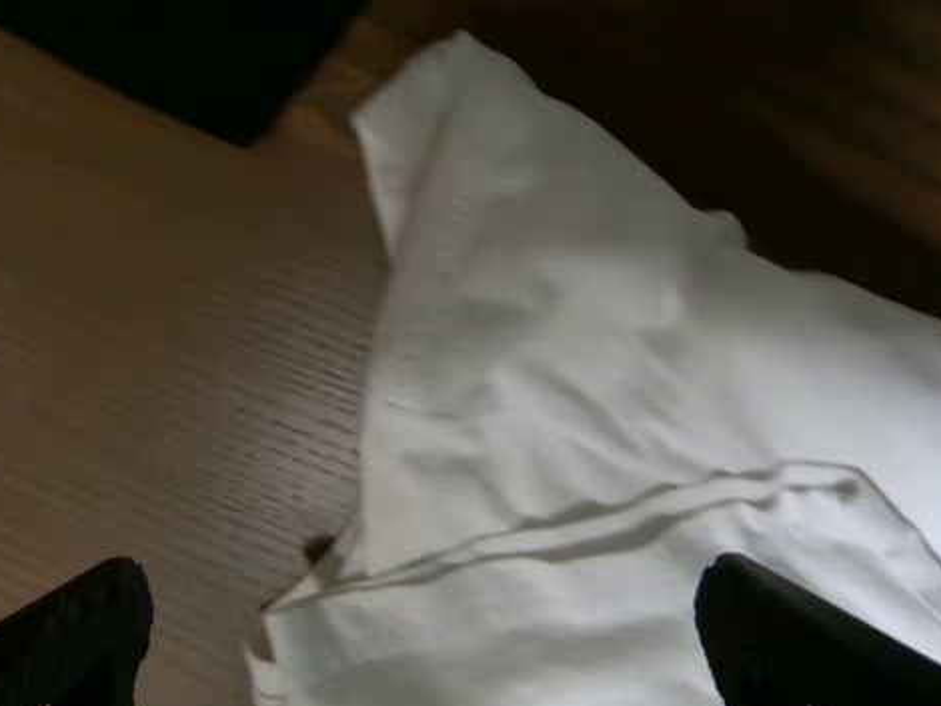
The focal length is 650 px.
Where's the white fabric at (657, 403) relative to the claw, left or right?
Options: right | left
right
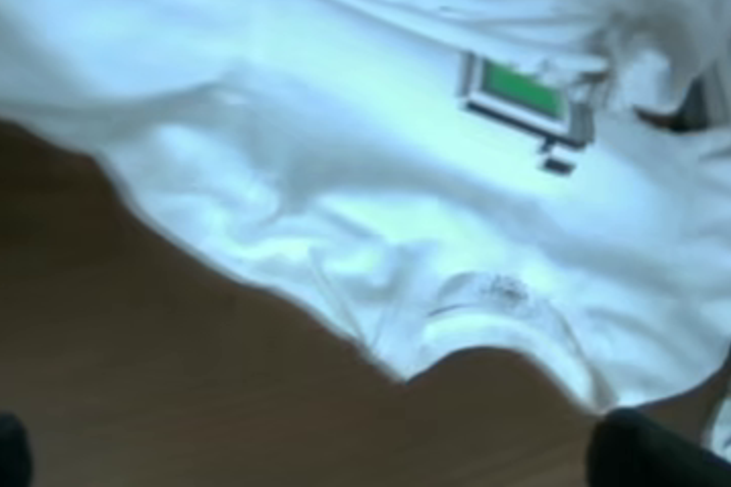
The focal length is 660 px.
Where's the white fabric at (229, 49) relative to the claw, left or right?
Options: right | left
left
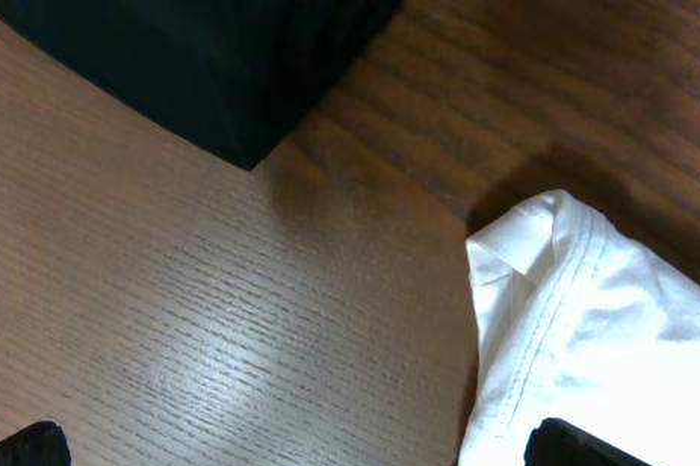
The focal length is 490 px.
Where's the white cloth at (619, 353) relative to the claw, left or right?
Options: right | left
right
